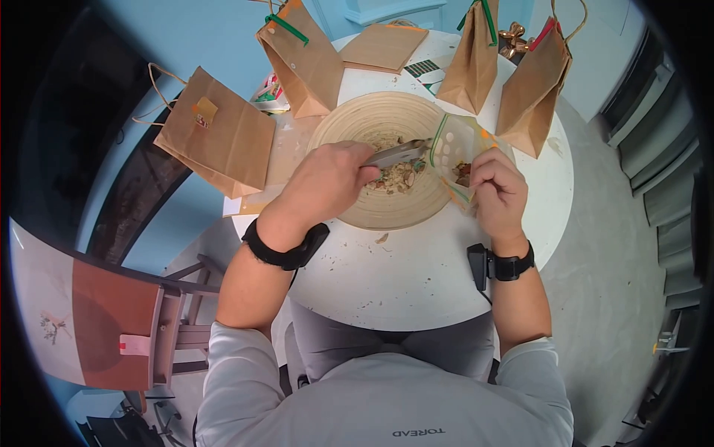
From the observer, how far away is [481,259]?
0.30 metres

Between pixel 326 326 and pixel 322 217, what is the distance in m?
0.30

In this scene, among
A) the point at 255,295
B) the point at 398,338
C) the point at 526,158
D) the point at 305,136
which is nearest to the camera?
the point at 255,295

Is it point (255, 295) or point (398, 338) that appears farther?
point (398, 338)

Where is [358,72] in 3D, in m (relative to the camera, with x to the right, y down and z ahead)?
(-0.006, -0.421, 0.528)

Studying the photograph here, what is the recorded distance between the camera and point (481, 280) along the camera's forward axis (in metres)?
0.31

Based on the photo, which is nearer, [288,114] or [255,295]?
[255,295]

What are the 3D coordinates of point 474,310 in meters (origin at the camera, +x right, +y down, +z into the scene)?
(0.193, 0.144, 0.331)

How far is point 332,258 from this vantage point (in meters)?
0.40

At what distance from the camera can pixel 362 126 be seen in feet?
1.45

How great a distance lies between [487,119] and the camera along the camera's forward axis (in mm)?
414

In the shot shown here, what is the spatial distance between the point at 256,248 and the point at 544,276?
1.06m

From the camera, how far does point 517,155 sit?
0.38 meters

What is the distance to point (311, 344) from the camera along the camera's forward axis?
0.46m

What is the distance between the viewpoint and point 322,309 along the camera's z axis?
1.258 ft

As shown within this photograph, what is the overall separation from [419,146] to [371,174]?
7.7 cm

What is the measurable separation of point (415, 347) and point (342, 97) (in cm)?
61.5

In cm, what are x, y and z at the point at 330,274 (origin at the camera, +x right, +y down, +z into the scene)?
(-5.3, 8.6, 39.6)

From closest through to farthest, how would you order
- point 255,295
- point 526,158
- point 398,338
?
point 255,295
point 526,158
point 398,338

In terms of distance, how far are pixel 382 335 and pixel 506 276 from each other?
1.242 feet

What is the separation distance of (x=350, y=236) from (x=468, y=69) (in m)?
0.42

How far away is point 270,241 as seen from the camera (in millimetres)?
236

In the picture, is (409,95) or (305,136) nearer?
(409,95)
